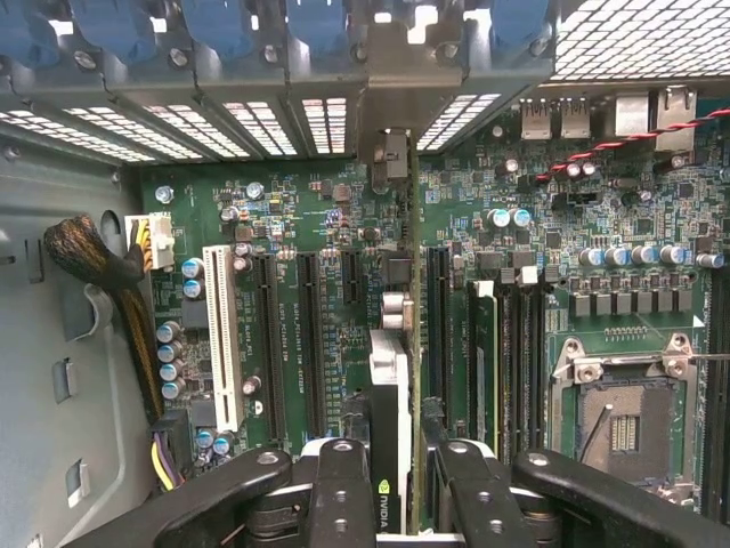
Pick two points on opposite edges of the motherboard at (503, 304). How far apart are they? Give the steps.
True size ≈ 27.8 cm
Edge pixels: (150, 280), (709, 318)
Size in pixels = √((709 − 150)² + (318 − 280)²) = 560 px
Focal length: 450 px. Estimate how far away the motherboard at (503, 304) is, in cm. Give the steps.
Depth = focal length × true size / size in pixels = 450 × 27.8 / 560 = 22.3 cm
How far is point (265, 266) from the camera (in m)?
0.210
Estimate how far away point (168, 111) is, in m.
0.119
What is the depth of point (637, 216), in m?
0.219
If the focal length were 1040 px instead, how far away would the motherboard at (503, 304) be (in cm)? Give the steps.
Depth = focal length × true size / size in pixels = 1040 × 27.8 / 560 = 51.6 cm
